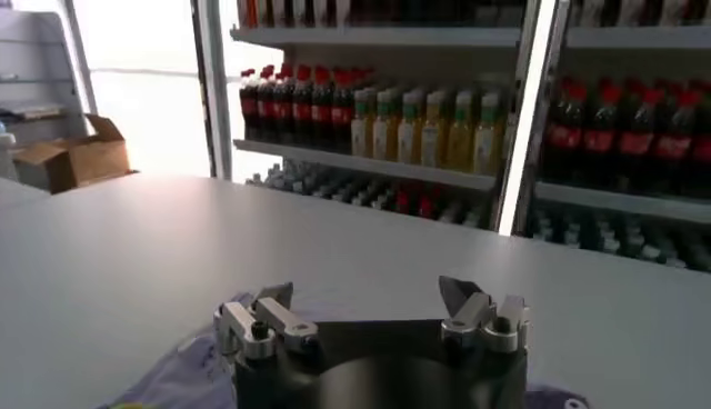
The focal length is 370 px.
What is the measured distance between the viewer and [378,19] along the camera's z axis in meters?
0.62

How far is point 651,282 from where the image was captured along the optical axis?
1.124 feet

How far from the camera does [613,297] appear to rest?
1.059ft

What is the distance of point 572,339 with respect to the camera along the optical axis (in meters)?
0.28

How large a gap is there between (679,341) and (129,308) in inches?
16.87

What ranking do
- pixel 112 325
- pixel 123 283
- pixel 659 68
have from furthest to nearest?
1. pixel 659 68
2. pixel 123 283
3. pixel 112 325

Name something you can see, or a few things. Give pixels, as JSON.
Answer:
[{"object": "shirt", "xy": [179, 370]}]

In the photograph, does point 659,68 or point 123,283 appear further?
point 659,68

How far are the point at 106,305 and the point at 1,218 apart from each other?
251mm

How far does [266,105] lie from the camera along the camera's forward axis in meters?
0.77

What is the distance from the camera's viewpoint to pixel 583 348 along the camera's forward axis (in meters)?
0.27

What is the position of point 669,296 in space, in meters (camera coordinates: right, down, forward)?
(0.275, 0.077, 0.325)

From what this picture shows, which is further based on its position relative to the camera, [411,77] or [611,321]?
[411,77]

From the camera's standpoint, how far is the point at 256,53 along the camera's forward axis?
1.00 m

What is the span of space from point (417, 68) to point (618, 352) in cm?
61.2

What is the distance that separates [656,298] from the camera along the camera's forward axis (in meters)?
0.32

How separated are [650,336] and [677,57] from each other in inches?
20.00

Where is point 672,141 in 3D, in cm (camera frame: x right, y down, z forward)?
(43.9, -9.4, 51.2)
